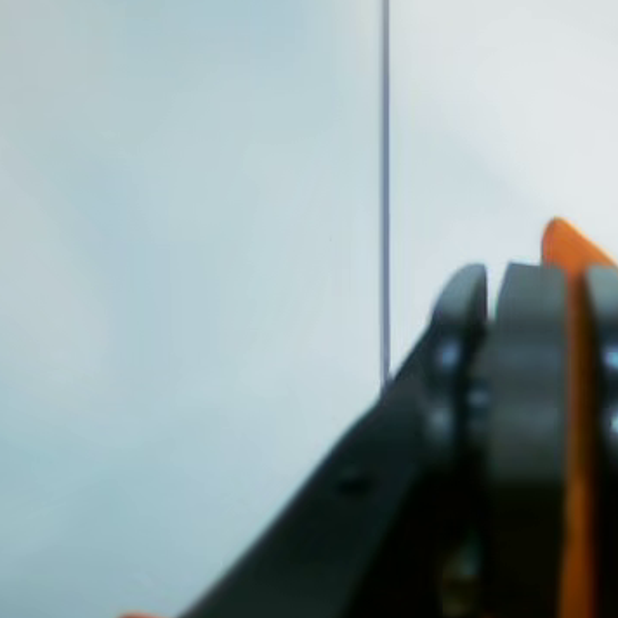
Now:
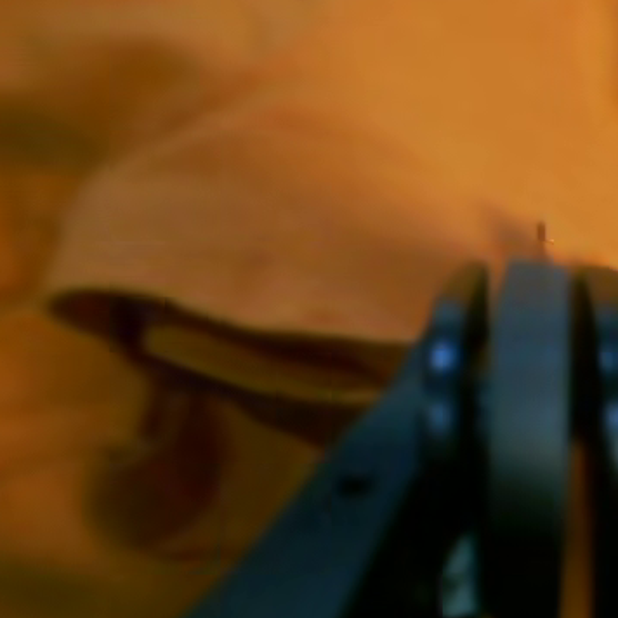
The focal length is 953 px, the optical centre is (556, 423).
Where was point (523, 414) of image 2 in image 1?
moved
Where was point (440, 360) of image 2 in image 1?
on the gripper
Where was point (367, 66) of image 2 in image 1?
out of view
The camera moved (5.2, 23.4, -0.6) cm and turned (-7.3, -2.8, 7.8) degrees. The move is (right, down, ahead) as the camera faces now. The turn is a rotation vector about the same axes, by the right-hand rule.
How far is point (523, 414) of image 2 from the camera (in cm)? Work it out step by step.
Match in image 1: it moved, so can't triangulate
Depth ≈ 8.9 cm
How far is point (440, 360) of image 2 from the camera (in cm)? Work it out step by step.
Match in image 1: it moves with the camera, so can't triangulate
Depth ≈ 9.8 cm
